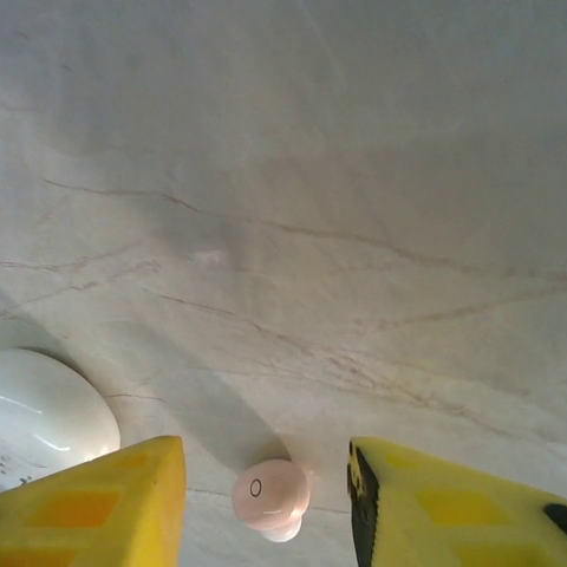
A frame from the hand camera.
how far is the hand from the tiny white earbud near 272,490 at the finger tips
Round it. Approximately 2 cm.
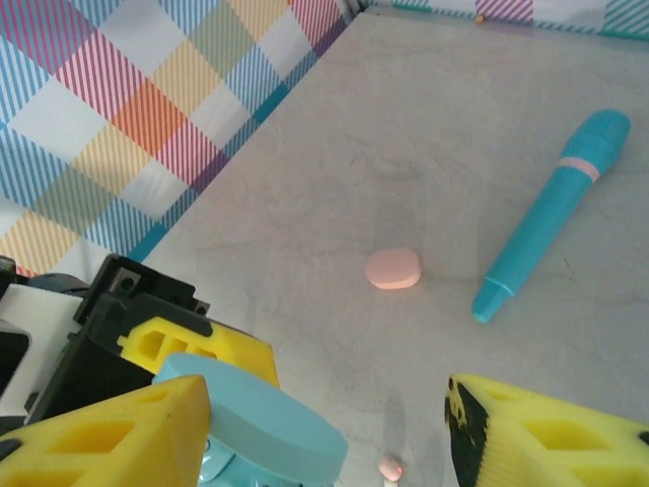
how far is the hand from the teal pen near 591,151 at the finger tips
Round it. Approximately 39 cm.
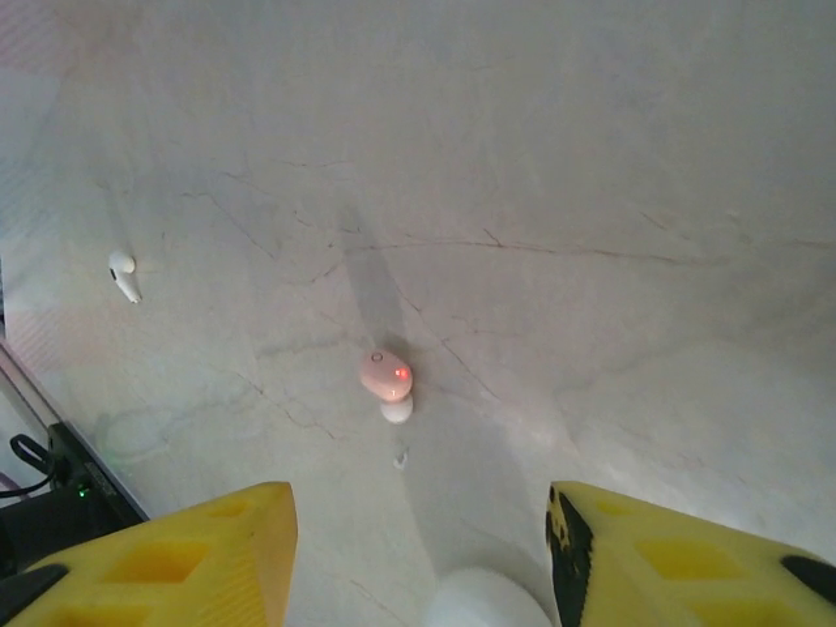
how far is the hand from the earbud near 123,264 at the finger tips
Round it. Approximately 29 cm.
